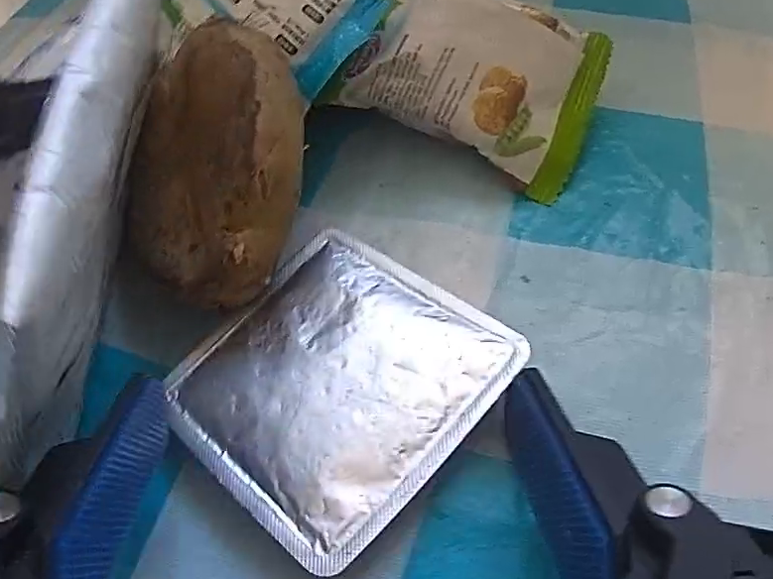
Q1. Okay, the silver foil packet located at column 334, row 396 versus the green-edged snack wrapper located at column 494, row 73: which one's closer to the camera?
A1. the silver foil packet

Q2. How wide is the silver foil packet located at column 334, row 396, so I know how far to open the claw?
A2. roughly 6.3 cm

Q3. Need depth of the potato located at column 218, row 159 from the camera.
A3. roughly 14.4 cm

